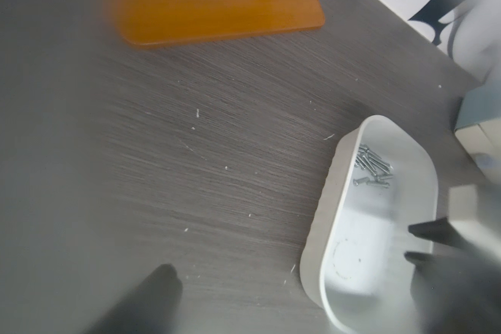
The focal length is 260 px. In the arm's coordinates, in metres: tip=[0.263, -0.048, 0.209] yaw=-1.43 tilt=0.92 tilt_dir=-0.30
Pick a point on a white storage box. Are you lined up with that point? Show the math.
White storage box: pixel (357, 273)
Spot straight below the gripper: (193, 254)
Error right in the image ~ 0.213 m
Error up in the image ~ -0.028 m
Image right, in the arm's axes = (cos(yaw), sin(yaw)) = (cos(-1.43), sin(-1.43)) = (0.140, -0.990)
Image up, in the arm's axes = (-sin(yaw), cos(yaw)) = (0.990, 0.140)
Move = error right * image right + error up * image up = 0.213 * (0.140, -0.990) + (-0.028) * (0.990, 0.140) = (0.002, -0.215) m
Target = tip + move = (0.263, -0.048) + (0.002, -0.215) = (0.265, -0.263) m
Distance to move = sqrt(0.002**2 + (-0.215)**2) = 0.215 m
Lined up (within 0.02 m)? 0.215 >= 0.02, so no
